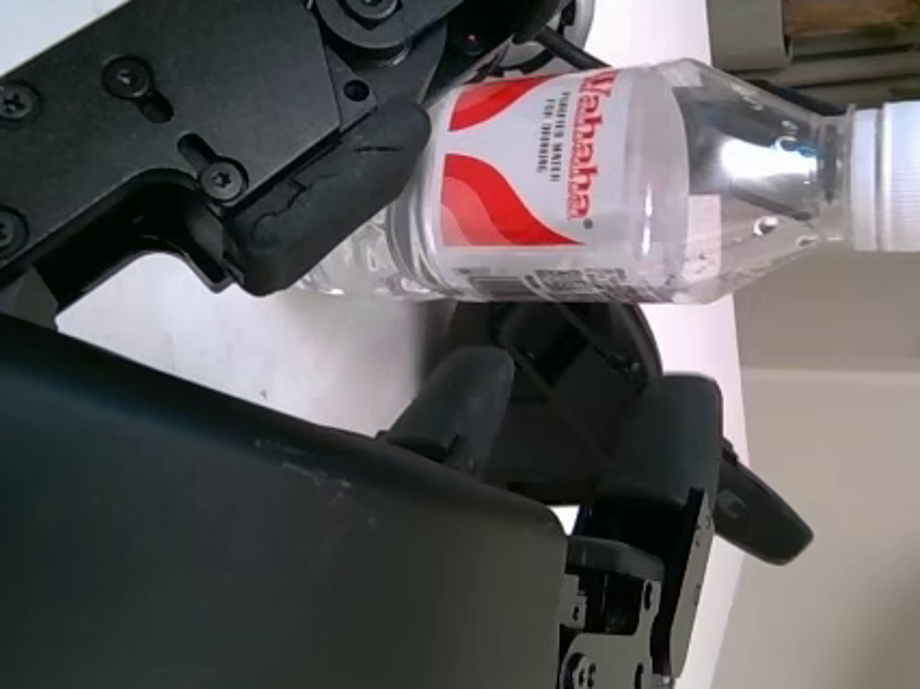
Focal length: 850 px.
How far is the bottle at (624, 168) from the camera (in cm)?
19.3
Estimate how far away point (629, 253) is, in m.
0.19
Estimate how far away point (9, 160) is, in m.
0.07
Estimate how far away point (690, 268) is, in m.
0.19
